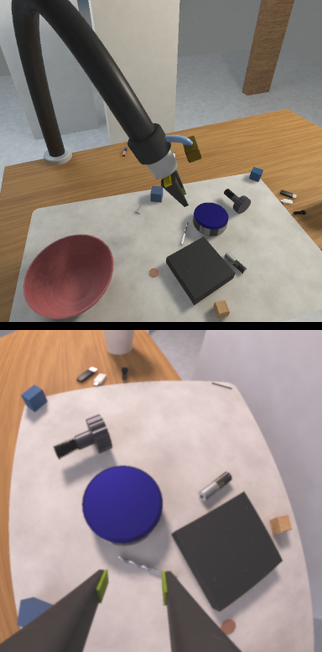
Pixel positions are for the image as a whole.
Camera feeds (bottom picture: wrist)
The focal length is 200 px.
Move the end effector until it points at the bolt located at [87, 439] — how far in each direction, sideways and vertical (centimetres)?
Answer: left: 6.7 centimetres / up: 10.0 centimetres
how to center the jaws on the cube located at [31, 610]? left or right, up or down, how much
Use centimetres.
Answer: left: 11.4 centimetres / down: 7.5 centimetres
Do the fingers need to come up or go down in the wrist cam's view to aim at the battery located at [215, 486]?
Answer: up
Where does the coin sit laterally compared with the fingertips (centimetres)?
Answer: right: 10.1 centimetres
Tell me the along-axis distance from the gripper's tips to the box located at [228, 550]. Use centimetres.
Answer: 8.7 centimetres
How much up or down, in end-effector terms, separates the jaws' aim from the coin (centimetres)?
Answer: down: 11.7 centimetres
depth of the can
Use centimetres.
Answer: 20.1 centimetres
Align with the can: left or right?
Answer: left
